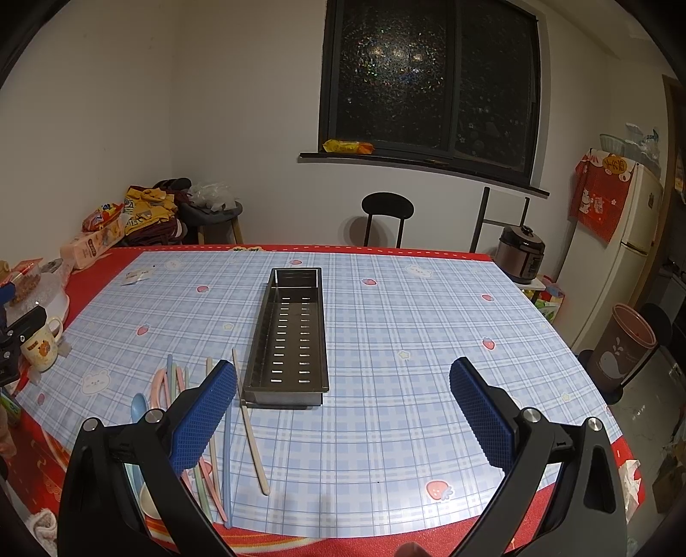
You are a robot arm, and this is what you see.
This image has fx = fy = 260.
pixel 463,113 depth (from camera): 120.0 cm
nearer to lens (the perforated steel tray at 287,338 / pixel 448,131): The perforated steel tray at 287,338
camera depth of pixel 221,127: 110.6 cm
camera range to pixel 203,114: 104.9 cm
